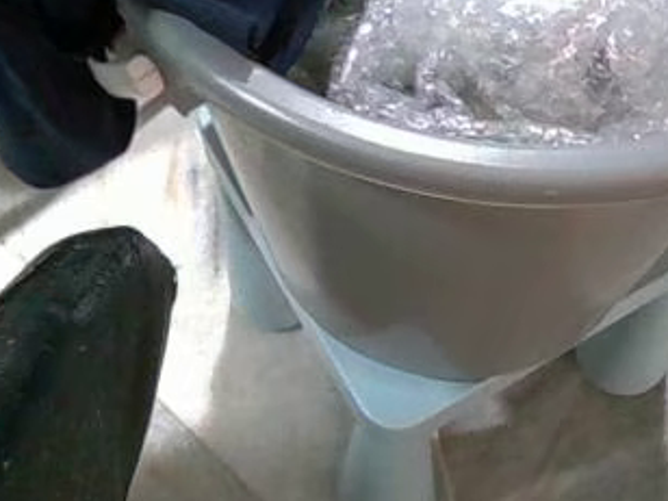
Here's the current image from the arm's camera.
the pale blue plastic stool at (408, 428) camera range:
524 mm
camera range to the spot at pixel (157, 447):
787 mm
lens-to-spot at pixel (124, 29) distance:
281 mm
